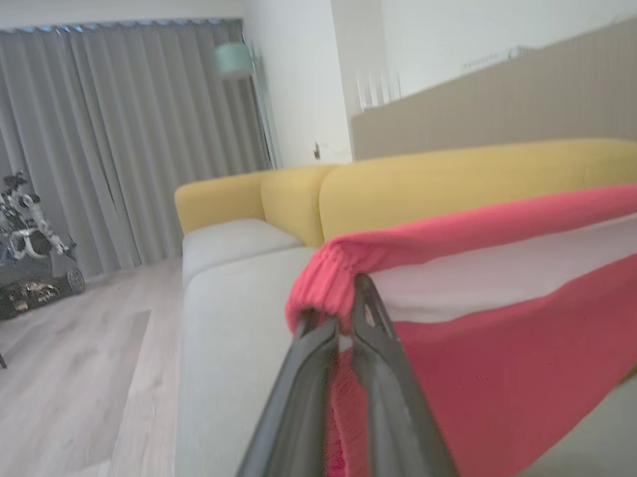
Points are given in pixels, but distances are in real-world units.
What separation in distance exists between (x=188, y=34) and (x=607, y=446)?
3.809 meters

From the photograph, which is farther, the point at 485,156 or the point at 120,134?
the point at 120,134

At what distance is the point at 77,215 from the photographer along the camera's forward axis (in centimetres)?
307.2

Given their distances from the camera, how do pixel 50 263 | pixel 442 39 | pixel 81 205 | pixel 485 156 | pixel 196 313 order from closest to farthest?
pixel 485 156, pixel 196 313, pixel 442 39, pixel 50 263, pixel 81 205

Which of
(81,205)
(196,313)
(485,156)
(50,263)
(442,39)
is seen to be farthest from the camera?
(81,205)

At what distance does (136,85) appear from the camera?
308.3 cm

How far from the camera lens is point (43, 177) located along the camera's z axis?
9.679 ft

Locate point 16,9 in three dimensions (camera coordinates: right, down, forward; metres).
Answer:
(-2.301, -1.754, 2.653)

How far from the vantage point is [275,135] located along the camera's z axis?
307.3 cm

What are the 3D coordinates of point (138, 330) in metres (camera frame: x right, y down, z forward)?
(-0.933, 0.479, 1.790)

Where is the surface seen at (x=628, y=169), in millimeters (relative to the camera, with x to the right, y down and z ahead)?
(464, -105, 467)

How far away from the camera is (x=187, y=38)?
3.162 m

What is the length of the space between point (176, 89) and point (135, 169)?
0.812m

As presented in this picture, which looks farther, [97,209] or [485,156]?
[97,209]

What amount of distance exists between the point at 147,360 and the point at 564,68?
1.716m

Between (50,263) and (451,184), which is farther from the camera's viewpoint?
(50,263)

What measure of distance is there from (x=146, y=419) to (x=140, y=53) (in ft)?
10.229

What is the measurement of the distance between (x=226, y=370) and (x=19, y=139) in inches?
131.65

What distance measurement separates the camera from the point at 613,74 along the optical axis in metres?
0.620

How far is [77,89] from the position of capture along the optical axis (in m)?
2.939

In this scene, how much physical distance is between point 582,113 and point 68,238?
11.016 ft

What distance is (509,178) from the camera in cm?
57.2

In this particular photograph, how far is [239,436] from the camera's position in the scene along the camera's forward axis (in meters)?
0.467
